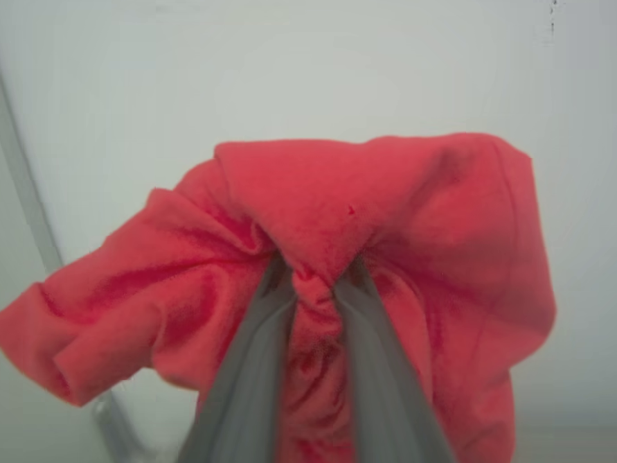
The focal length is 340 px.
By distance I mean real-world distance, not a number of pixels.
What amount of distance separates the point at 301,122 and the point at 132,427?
0.727 m

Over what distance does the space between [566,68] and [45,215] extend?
2.584ft

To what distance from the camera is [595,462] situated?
0.390m

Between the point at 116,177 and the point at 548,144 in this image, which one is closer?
the point at 548,144

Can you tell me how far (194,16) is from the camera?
457 millimetres

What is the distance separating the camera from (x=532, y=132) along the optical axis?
0.411 meters

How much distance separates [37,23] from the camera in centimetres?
50.5

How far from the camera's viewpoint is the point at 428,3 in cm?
39.0

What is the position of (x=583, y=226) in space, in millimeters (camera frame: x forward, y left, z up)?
(432, -378, 6)

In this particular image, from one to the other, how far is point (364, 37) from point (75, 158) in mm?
506

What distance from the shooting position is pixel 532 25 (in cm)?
37.2

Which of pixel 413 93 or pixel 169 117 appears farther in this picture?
pixel 169 117

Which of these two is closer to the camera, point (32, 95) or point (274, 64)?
point (274, 64)

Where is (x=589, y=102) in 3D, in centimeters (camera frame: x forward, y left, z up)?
(38.5, -35.3, 16.2)

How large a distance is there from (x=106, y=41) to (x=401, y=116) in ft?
1.475

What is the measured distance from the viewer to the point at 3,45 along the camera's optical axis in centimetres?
49.0

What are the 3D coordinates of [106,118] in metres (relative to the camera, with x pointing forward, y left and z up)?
(0.542, 0.321, 0.181)

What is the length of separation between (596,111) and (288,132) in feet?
1.327

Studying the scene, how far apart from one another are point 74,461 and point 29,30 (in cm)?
72.3

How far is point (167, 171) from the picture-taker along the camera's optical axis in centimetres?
54.8

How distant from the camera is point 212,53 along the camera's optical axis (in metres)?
0.472
